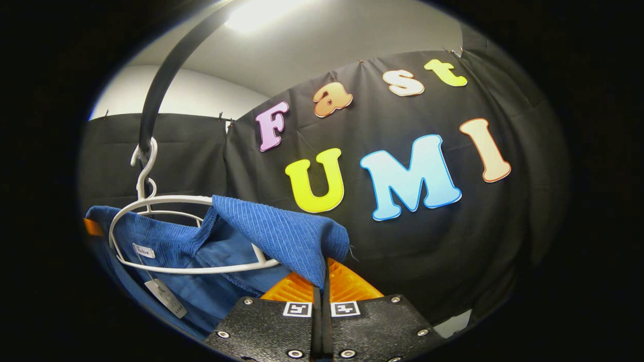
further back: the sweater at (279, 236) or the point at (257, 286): the point at (257, 286)
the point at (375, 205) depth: 63 cm
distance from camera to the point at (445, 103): 49 cm
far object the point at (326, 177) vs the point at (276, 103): the point at (276, 103)
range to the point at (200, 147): 101 cm
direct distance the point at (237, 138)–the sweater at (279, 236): 124 cm
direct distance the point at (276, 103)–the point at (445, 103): 100 cm
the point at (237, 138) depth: 111 cm
